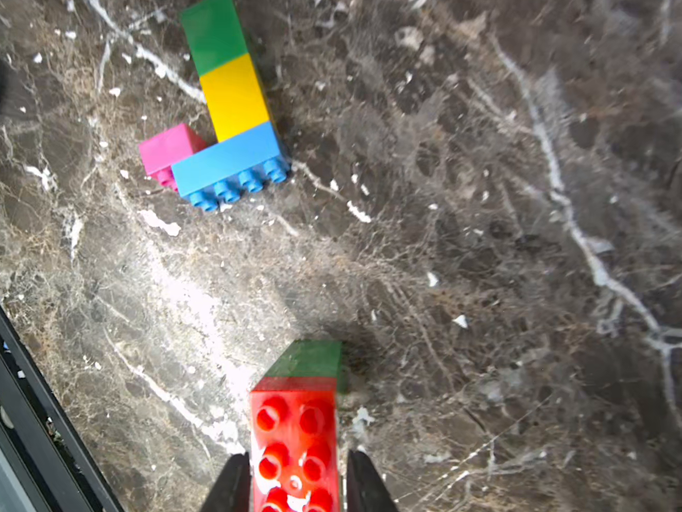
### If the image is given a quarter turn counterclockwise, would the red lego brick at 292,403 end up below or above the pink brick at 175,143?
Above

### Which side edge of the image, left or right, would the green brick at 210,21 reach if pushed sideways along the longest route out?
Right

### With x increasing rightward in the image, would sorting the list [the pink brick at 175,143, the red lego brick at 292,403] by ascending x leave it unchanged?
Yes

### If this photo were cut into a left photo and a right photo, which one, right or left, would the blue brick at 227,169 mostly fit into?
Left

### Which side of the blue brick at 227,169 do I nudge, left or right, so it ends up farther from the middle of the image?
Right

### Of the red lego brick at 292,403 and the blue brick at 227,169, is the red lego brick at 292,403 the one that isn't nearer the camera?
No

